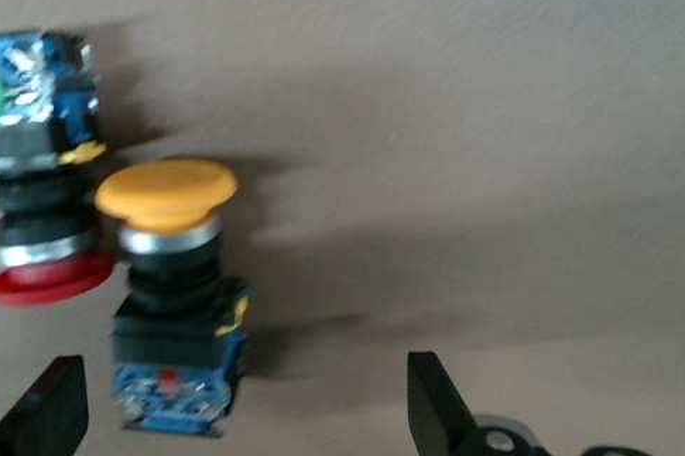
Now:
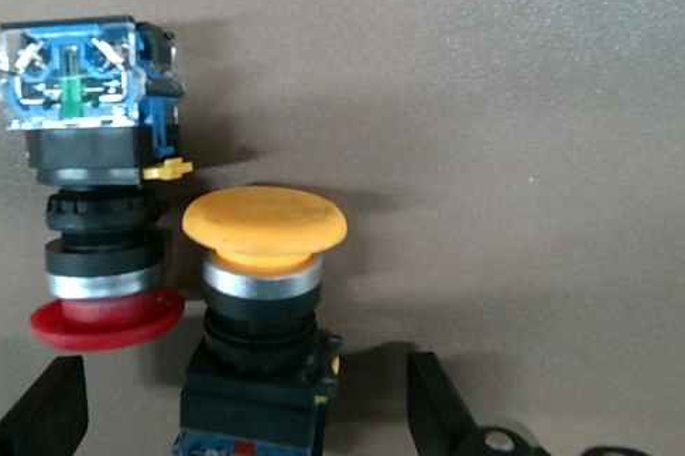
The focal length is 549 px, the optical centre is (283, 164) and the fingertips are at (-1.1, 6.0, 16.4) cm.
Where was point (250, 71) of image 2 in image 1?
[152, 63]
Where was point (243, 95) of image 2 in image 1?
[148, 84]
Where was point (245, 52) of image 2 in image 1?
[145, 47]
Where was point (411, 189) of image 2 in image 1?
[299, 153]
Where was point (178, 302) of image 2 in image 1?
[110, 261]
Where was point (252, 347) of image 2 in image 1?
[164, 291]
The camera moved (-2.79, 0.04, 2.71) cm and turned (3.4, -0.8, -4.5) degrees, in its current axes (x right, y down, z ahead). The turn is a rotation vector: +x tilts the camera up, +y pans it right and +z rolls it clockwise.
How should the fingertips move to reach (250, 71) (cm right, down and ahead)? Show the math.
In image 1: (152, 63)
Lens distortion: small
Corrected for the turn = (152, 63) rotated by (-3.4, 0.8, 4.5) degrees = (168, 87)
Shift in x = 168 - 250 = -82 px
Pixels from centre = 168 - 283 = -115 px
Depth = (focal length * move right - pixels from centre * move ahead) / shift = (549 * (-2.79) - (-115) * 2.71) / (-82) = (-1531.71 - (-311.65)) / (-82) = -1220.06 / (-82) = 14.9 cm
Right of the camera = (x - centre x) * depth / focal length = (250 - 283) * 14.9 / 549 = -0.9 cm
Down from the camera = (y - centre y) * depth / focal length = (71 - 164) * 14.9 / 549 = -2.5 cm
Offset = (right, down, depth) - fingertips = (-0.9, -2.5, 14.9) - (-1.1, 6.0, 16.4) = (0.2, -8.5, -1.5) cm
Is that point where the fingertips would close? no
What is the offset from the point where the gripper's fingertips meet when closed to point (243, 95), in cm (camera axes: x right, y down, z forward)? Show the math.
In image 1: (148, 84)
Lens distortion: small
Corrected for the turn = (148, 84) rotated by (-3.4, 0.8, 4.5) degrees = (162, 107)
Shift in x = 162 - 243 = -81 px
Pixels from centre = 162 - 283 = -121 px
Depth = (focal length * move right - pixels from centre * move ahead) / shift = (549 * (-2.79) - (-121) * 2.71) / (-81) = (-1531.71 - (-327.91)) / (-81) = -1203.8 / (-81) = 14.9 cm
Right of the camera = (x - centre x) * depth / focal length = (243 - 283) * 14.9 / 549 = -1.1 cm
Down from the camera = (y - centre y) * depth / focal length = (95 - 164) * 14.9 / 549 = -1.9 cm
Offset = (right, down, depth) - fingertips = (-1.1, -1.9, 14.9) - (-1.1, 6.0, 16.4) = (0.0, -7.9, -1.5) cm
Is that point where the fingertips would close? no
